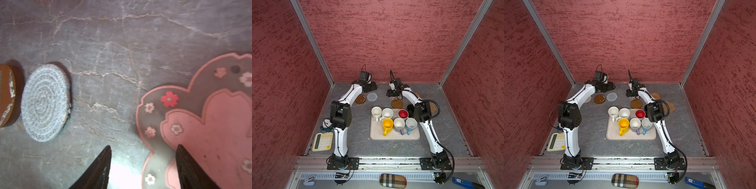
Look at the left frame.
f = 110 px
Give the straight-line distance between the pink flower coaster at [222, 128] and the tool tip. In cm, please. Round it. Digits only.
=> 7
